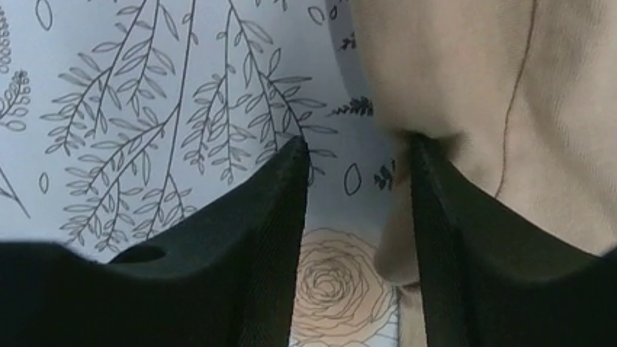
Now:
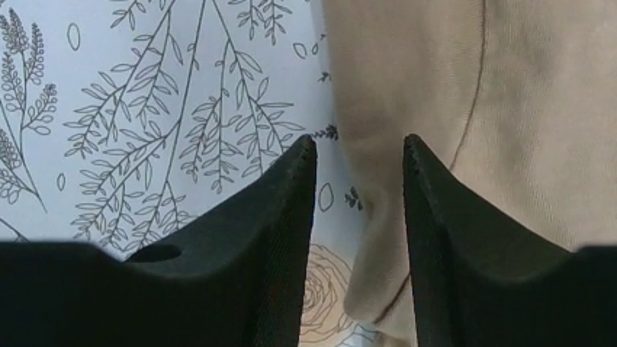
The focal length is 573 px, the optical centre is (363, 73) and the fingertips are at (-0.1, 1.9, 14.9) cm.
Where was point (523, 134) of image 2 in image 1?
[579, 96]
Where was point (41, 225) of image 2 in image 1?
[24, 233]
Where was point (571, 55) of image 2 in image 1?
out of view
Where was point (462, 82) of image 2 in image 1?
[510, 41]
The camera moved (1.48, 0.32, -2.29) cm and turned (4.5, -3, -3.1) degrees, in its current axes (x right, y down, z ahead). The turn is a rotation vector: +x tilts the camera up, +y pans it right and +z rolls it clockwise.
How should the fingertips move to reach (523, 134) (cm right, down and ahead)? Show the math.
In image 1: (579, 96)
Lens distortion: small
Corrected for the turn = (579, 96) rotated by (-4.5, 3, 3.1) degrees = (613, 155)
Disparity in x = 613 - 523 = 90 px
Pixels from centre = 613 - 363 = 250 px
Depth = (focal length * move right - pixels from centre * move ahead) / disparity = (573 * 1.48 - 250 * (-2.29)) / 90 = (848.04 - (-572.5)) / 90 = 1420.54 / 90 = 15.8 cm
Right of the camera = (x - centre x) * depth / focal length = (523 - 363) * 15.8 / 573 = 4.4 cm
Down from the camera = (y - centre y) * depth / focal length = (134 - 73) * 15.8 / 573 = 1.7 cm
From the fingertips = (right, down, depth) - fingertips = (4.4, 1.7, 15.8) - (-0.1, 1.9, 14.9) = (4.5, -0.2, 0.9) cm
Between the fingers? maybe
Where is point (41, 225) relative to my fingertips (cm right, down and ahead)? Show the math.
In image 1: (24, 233)
Lens distortion: small
Corrected for the turn = (24, 233) rotated by (-4.5, 3, 3.1) degrees = (47, 259)
Disparity in y = 259 - 225 = 34 px
Pixels from centre = 259 - 73 = 186 px
Depth = (focal length * move down - pixels from centre * move ahead) / disparity = (573 * 0.32 - 186 * (-2.29)) / 34 = (183.36 - (-425.94)) / 34 = 609.3 / 34 = 17.9 cm
Right of the camera ≈ -10.2 cm
Down from the camera ≈ 4.8 cm
From the fingertips = (right, down, depth) - fingertips = (-10.2, 4.8, 17.9) - (-0.1, 1.9, 14.9) = (-10.1, 2.9, 3.0) cm
Between the fingers? no
